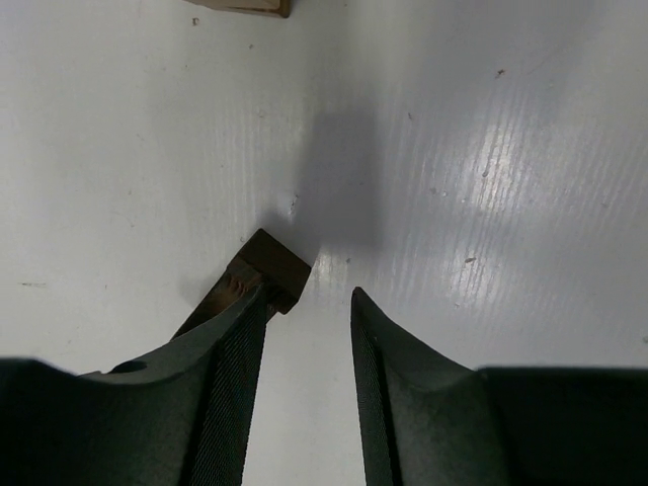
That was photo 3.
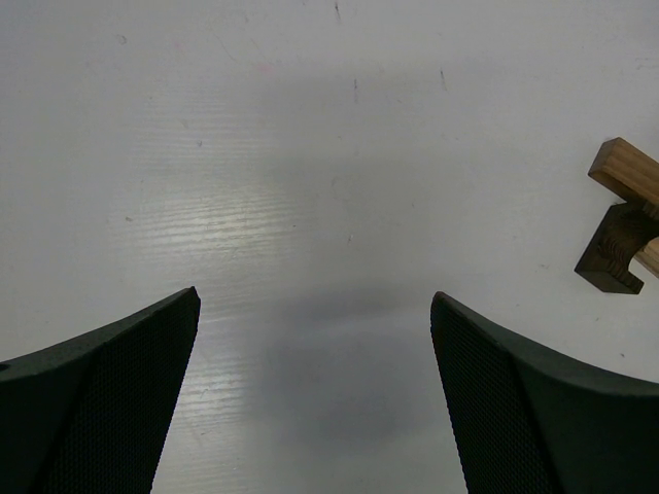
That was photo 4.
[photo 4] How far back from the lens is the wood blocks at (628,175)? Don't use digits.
Twenty-eight centimetres.

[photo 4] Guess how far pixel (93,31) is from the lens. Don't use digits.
Twenty-five centimetres.

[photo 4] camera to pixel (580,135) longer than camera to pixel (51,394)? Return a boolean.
True

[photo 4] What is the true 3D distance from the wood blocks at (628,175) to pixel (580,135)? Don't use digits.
Four centimetres.

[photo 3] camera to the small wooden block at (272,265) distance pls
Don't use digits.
Sixteen centimetres.

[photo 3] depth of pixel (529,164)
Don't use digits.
Fifteen centimetres.

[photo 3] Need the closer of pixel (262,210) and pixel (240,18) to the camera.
Pixel (240,18).

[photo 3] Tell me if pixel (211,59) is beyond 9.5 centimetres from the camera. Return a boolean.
True

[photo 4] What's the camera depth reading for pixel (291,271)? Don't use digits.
Twenty-six centimetres.

